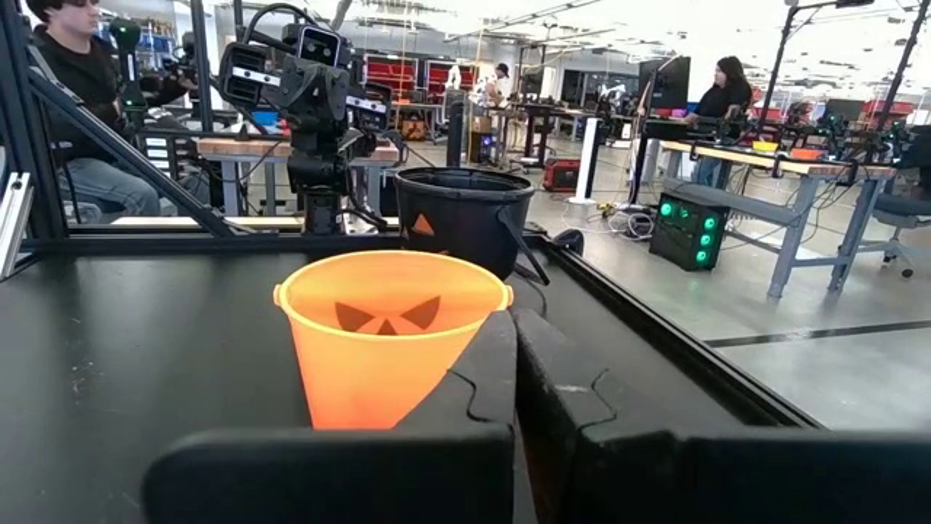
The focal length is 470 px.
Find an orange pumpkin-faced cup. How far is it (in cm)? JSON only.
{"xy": [389, 310], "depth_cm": 38.0}
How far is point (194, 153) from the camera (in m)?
2.076
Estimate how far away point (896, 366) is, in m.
2.241
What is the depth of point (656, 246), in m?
3.632
